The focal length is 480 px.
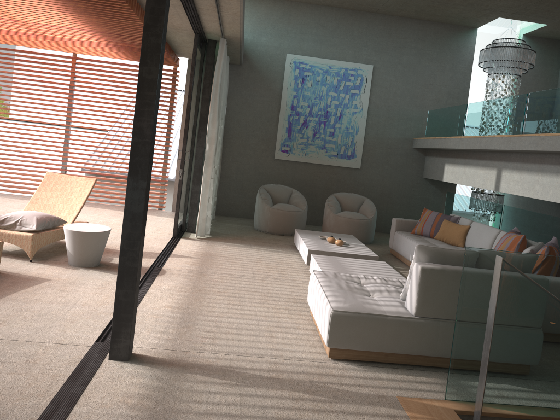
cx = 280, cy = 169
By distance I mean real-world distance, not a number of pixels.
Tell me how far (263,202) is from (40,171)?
4.42m

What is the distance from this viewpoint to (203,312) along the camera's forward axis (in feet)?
13.4

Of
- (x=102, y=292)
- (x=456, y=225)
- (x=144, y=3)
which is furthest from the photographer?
(x=456, y=225)

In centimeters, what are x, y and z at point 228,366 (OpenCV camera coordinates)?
(-33, 128, 314)

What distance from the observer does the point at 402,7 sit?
8971 millimetres

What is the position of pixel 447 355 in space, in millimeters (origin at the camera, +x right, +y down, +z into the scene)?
(1193, 1327, 3451)

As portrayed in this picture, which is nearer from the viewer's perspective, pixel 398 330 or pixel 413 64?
pixel 398 330

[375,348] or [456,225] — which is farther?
[456,225]

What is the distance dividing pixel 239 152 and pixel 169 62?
6.99ft

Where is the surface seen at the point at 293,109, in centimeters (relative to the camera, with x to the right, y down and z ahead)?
(26, -118, 943)

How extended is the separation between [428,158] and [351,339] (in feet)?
22.3

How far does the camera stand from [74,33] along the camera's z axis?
708 centimetres

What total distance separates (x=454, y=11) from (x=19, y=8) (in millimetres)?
7065

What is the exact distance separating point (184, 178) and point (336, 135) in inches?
136

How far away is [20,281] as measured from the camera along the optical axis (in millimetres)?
4349

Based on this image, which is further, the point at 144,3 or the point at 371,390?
the point at 144,3

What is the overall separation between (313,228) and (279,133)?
196cm

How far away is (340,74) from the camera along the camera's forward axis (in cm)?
947

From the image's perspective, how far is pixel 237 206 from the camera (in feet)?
31.1

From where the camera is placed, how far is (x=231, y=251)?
6.45m

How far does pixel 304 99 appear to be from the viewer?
944 centimetres

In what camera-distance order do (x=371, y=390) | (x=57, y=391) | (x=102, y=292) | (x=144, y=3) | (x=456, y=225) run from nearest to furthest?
(x=57, y=391)
(x=371, y=390)
(x=102, y=292)
(x=144, y=3)
(x=456, y=225)

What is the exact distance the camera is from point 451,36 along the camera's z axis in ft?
31.6
